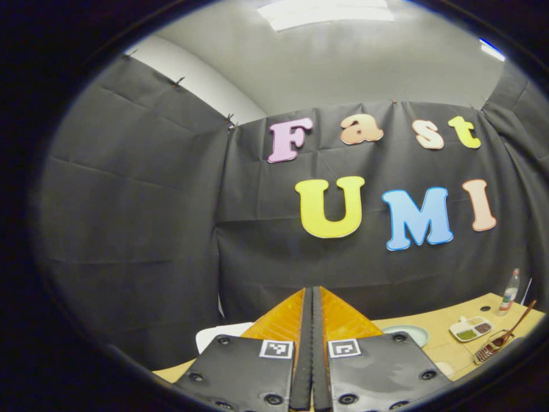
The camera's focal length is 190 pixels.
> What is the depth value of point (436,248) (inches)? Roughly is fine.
From where the picture was taken, point (436,248) is about 22 inches away.
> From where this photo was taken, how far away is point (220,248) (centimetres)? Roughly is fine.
The range from the camera to point (220,248) is 110 centimetres.
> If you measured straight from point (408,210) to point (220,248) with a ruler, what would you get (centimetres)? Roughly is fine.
The straight-line distance between point (408,210) and point (220,248) is 108 centimetres.
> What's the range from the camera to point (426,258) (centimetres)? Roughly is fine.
The depth of point (426,258) is 57 centimetres.
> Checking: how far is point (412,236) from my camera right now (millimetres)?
Along the camera's viewing axis, point (412,236) is 629 millimetres out.
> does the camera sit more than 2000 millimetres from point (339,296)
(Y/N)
N
